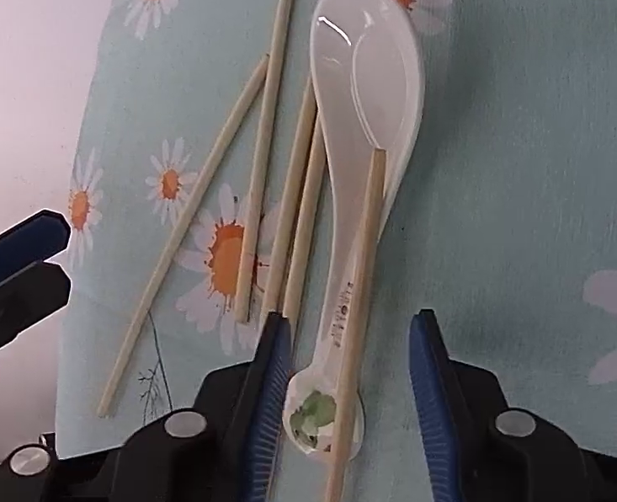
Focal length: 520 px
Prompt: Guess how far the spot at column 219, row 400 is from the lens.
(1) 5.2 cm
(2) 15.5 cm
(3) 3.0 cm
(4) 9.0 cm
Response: 4

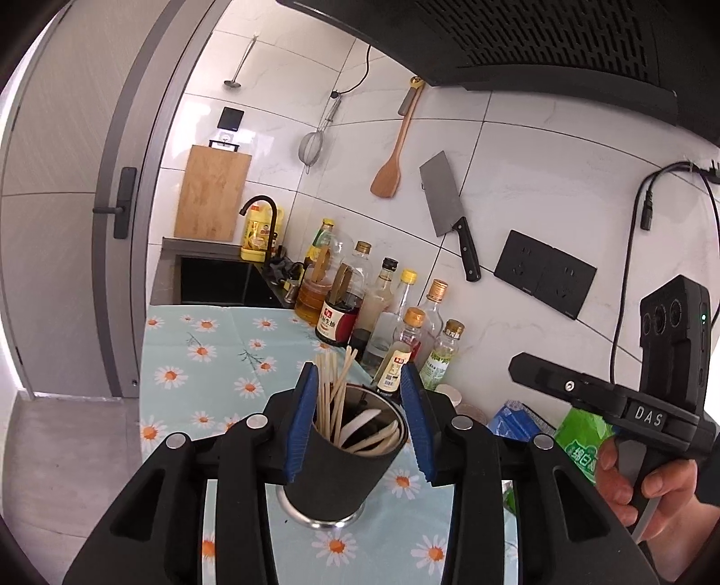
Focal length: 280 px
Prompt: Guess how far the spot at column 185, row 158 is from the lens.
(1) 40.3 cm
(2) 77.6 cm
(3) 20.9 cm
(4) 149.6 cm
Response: 2

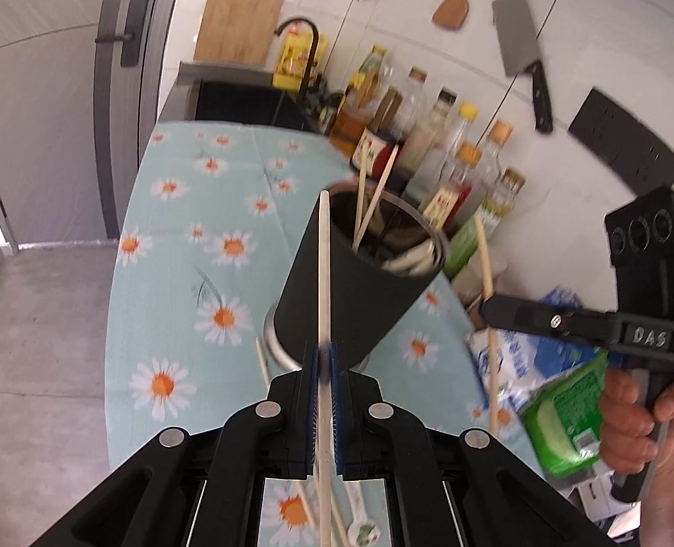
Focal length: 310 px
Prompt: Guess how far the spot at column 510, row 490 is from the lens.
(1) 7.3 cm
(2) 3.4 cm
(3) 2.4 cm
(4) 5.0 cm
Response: 4

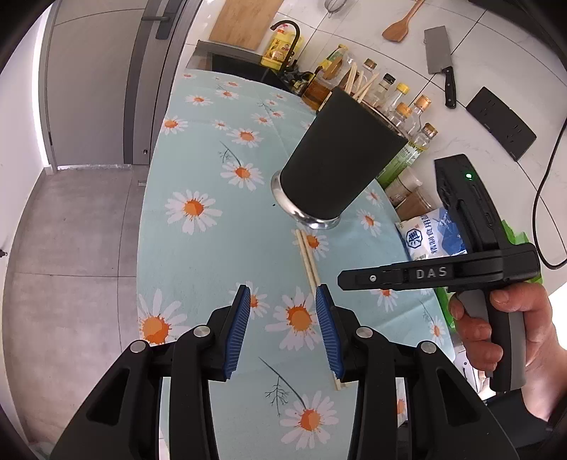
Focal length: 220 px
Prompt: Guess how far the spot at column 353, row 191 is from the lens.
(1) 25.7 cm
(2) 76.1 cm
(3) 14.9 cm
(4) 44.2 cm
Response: 1

